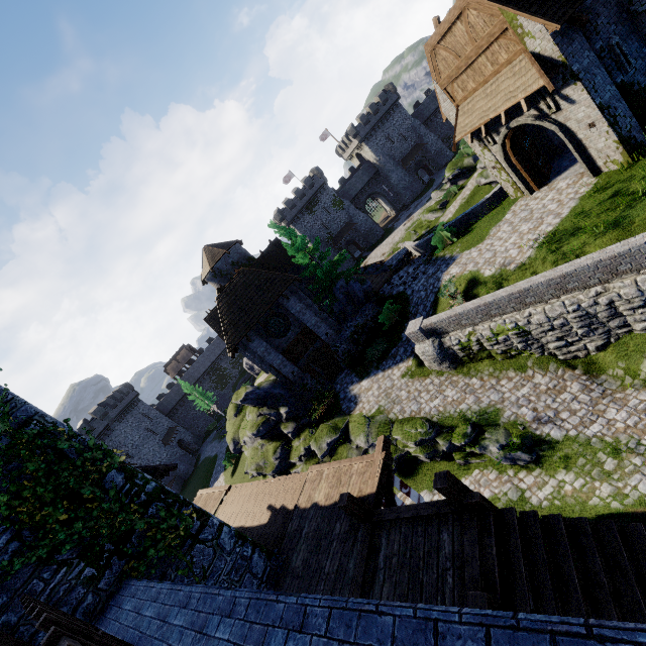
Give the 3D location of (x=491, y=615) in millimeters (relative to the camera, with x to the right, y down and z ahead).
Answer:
(1054, 1832, 2025)

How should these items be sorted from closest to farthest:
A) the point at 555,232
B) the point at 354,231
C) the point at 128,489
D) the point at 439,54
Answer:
the point at 128,489 → the point at 555,232 → the point at 439,54 → the point at 354,231

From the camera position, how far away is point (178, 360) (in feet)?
204

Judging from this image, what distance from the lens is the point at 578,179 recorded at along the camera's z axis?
14.8 metres

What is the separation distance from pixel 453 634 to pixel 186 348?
66.0 m

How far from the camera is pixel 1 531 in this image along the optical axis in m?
7.16

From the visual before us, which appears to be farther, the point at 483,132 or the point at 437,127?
the point at 437,127

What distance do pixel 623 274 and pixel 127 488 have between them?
16697 mm

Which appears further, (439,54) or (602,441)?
(439,54)

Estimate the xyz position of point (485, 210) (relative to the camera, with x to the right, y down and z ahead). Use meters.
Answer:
(10.24, -7.12, 20.42)

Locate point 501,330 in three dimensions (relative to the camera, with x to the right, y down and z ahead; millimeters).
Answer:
(7894, 335, 14312)

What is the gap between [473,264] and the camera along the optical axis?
17.0 meters

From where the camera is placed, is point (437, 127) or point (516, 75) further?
point (437, 127)

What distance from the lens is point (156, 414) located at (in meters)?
57.3

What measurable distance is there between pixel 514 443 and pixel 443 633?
12.5 m

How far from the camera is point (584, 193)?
13758mm

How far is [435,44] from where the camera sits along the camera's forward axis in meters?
14.5

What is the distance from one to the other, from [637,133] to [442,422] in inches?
548

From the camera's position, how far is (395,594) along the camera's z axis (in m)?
6.84

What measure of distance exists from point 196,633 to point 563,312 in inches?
562

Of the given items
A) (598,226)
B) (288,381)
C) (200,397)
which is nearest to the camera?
(598,226)

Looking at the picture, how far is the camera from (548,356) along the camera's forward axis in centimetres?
1383

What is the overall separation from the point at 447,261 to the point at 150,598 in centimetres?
1971
